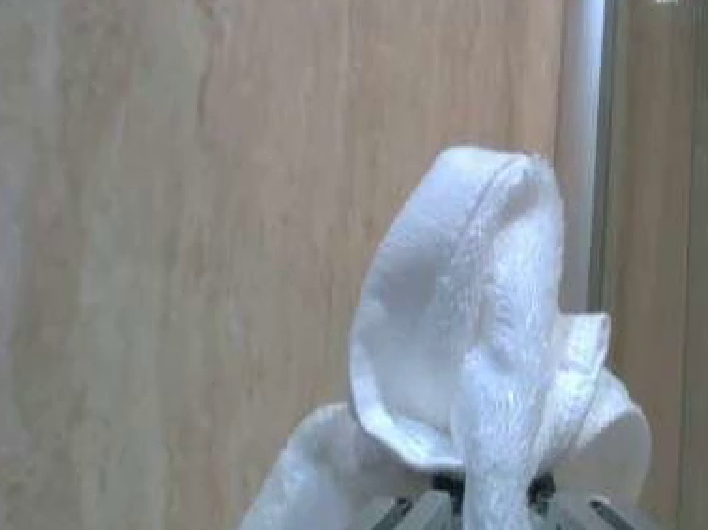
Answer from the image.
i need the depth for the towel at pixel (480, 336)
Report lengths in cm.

Its depth is about 17.0 centimetres.

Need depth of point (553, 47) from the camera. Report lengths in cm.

Around 56.5 centimetres.

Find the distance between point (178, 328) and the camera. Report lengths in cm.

The depth is 33.5 centimetres.

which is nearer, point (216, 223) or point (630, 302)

Point (216, 223) sits closer.

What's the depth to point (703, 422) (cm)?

Roughly 48.9 centimetres from the viewpoint.

